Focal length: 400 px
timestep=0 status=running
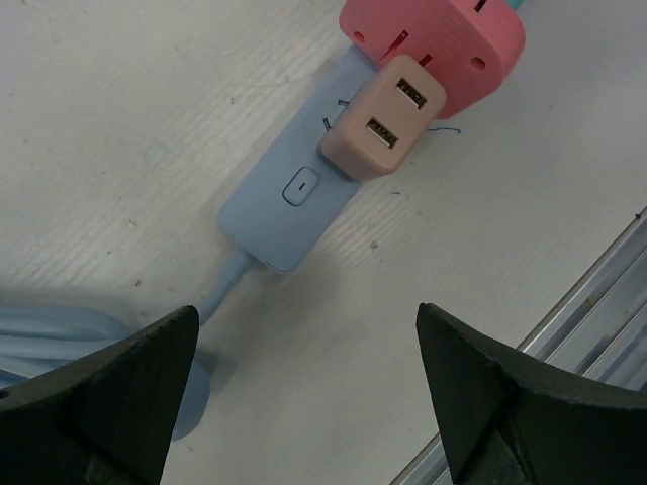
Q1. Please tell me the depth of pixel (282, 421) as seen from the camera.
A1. roughly 8.5 inches

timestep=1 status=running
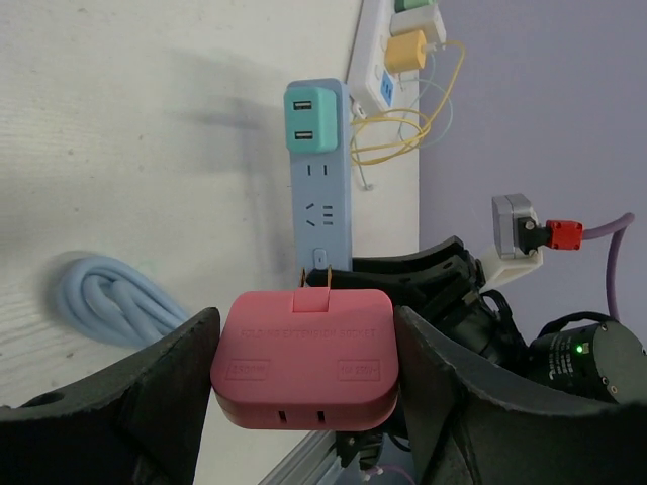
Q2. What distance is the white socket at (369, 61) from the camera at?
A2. roughly 17.8 inches

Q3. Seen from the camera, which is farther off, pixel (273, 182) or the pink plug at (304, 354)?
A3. pixel (273, 182)

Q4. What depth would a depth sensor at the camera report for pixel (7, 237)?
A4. roughly 7.4 inches

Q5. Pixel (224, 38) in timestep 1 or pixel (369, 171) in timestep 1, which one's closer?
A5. pixel (224, 38) in timestep 1

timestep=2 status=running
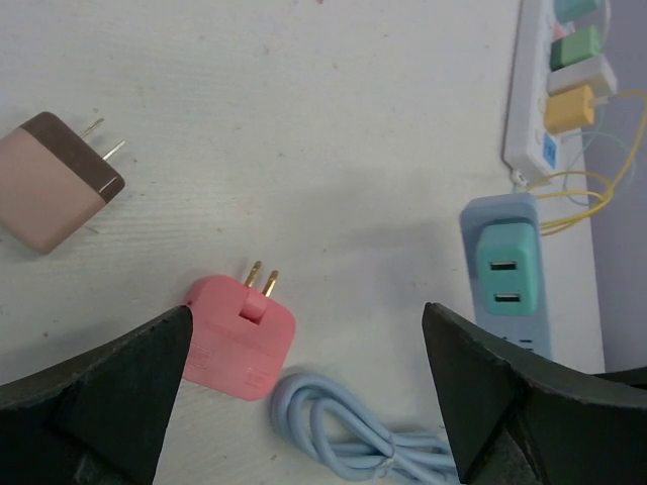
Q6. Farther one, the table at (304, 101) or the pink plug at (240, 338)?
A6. the table

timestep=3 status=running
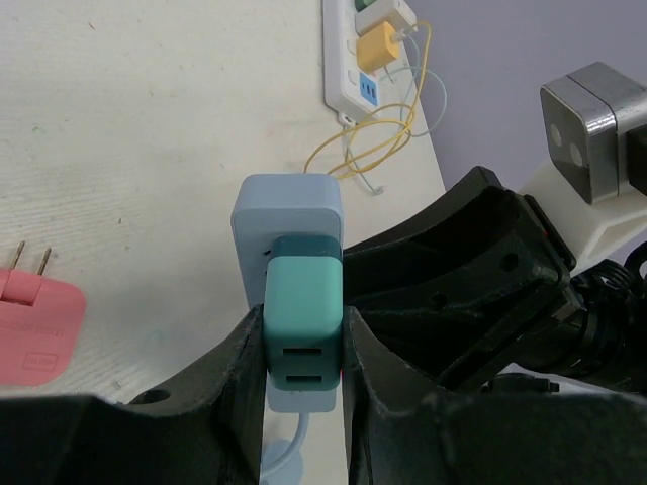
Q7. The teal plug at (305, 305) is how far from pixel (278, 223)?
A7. roughly 1.5 inches

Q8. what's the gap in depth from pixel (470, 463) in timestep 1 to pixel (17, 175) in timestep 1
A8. roughly 4.7 inches

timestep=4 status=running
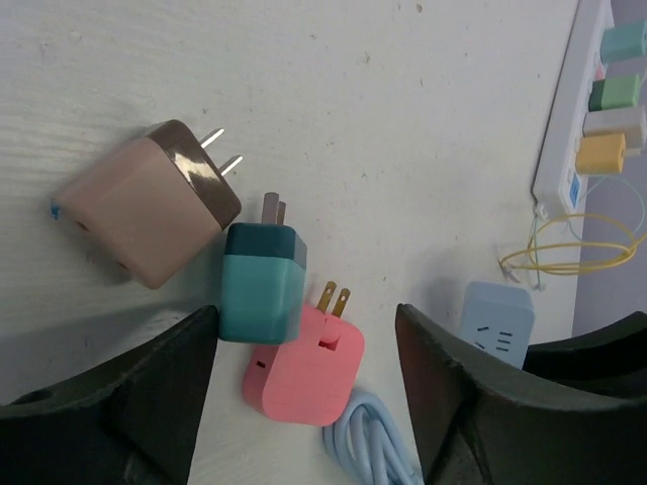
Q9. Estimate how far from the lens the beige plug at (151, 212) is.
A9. roughly 4.9 inches

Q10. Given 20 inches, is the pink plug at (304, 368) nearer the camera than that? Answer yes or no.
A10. yes

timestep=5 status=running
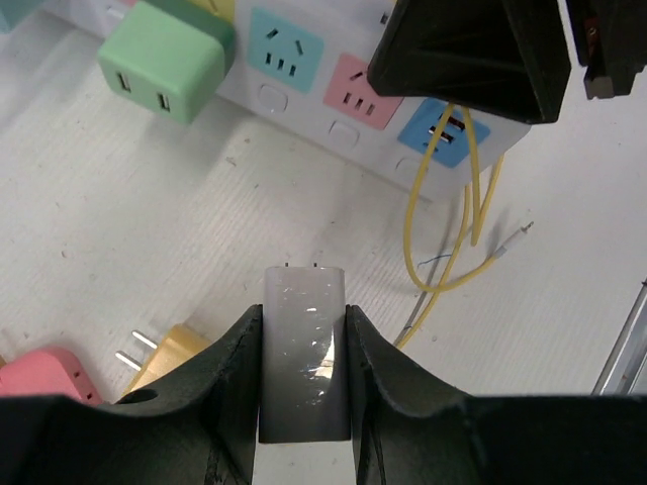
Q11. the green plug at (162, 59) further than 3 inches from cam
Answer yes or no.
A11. yes

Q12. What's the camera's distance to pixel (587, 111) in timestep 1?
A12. roughly 24.7 inches

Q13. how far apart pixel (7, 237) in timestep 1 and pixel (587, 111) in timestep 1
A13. roughly 29.5 inches

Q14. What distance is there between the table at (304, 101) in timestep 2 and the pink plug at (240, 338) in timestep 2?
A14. roughly 6.4 inches

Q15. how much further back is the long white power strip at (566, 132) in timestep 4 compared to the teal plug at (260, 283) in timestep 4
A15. roughly 12.0 inches

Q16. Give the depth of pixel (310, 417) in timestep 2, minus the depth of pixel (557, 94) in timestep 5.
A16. 4.9 inches

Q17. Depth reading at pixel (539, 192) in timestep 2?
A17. roughly 19.8 inches

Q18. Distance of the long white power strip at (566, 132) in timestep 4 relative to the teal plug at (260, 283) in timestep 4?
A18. roughly 17.7 inches

